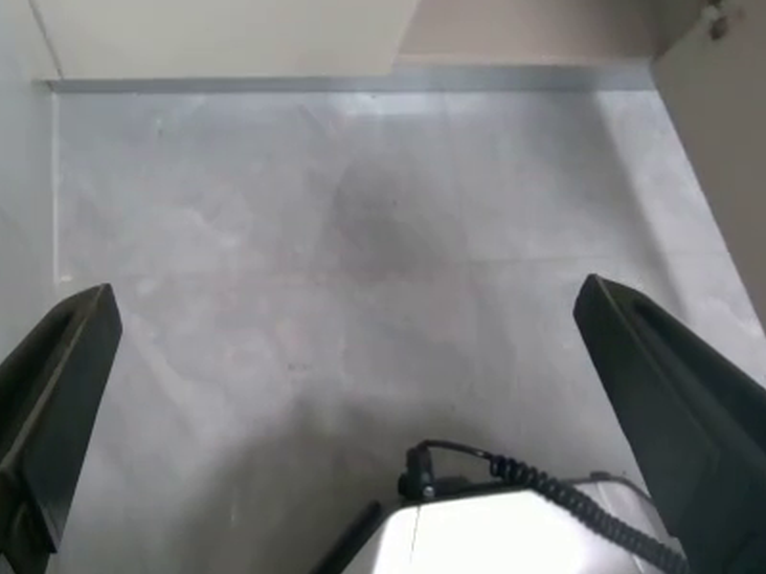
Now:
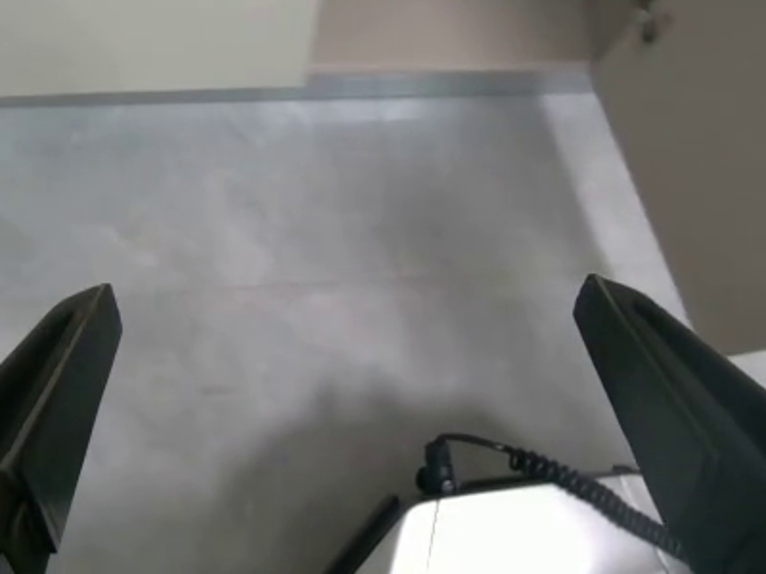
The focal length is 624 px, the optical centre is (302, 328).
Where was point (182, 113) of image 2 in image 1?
[259, 102]
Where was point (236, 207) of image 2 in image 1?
[312, 192]
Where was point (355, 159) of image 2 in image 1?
[423, 149]
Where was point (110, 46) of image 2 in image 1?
[216, 31]
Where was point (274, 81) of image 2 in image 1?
[359, 70]
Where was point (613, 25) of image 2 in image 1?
[677, 24]
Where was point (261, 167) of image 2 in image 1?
[335, 154]
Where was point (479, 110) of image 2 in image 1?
[538, 104]
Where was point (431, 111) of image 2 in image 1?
[495, 105]
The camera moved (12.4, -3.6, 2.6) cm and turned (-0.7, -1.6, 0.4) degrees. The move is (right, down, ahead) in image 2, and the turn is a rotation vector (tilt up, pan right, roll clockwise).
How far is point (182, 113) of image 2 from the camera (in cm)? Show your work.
Match in image 1: (259, 102)
Lens distortion: small
With the camera's turn undone = (259, 102) rotated by (0.7, 1.6, -0.4) degrees = (275, 94)
Parallax in x = 275 − 182 = 93 px
Pixels from centre = 275 − 302 = -27 px
Depth = (focal length × move right − pixels from centre × move ahead) ÷ parallax = (624 × 12.4 − (-27) × 2.6) ÷ 93 = (7737.6 − (-70.2)) ÷ 93 = 7807.8 ÷ 93 = 84.0 cm
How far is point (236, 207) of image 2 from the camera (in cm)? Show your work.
Match in image 1: (312, 192)
Lens distortion: small
With the camera's turn undone = (312, 192) rotated by (0.7, 1.6, -0.4) degrees = (329, 184)
Parallax in x = 329 − 236 = 93 px
Pixels from centre = 329 − 302 = 27 px
Depth = (focal length × move right − pixels from centre × move ahead) ÷ parallax = (624 × 12.4 − 27 × 2.6) ÷ 93 = (7737.6 − 70.2) ÷ 93 = 7667.4 ÷ 93 = 82.4 cm
